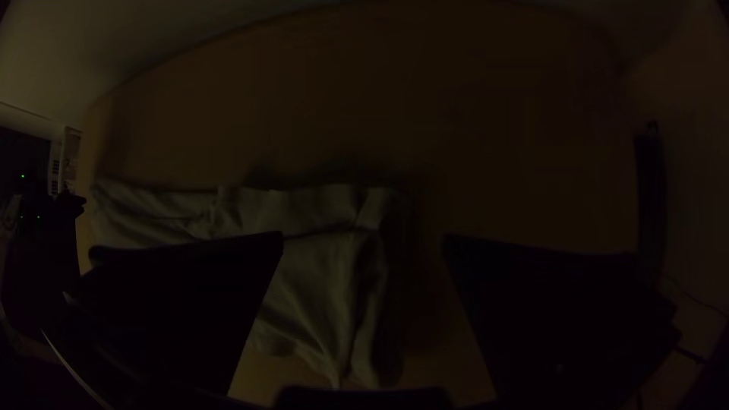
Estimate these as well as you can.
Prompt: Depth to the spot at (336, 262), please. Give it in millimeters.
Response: Around 207 mm

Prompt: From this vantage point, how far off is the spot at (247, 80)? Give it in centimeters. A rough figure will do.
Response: Around 29 cm

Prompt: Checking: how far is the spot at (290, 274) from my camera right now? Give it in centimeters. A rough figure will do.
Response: Around 22 cm

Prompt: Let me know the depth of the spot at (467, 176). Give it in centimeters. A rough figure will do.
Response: Around 23 cm

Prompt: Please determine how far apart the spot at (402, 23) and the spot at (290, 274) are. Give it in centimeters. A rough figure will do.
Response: Around 29 cm

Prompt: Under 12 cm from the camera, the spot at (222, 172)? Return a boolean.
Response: False

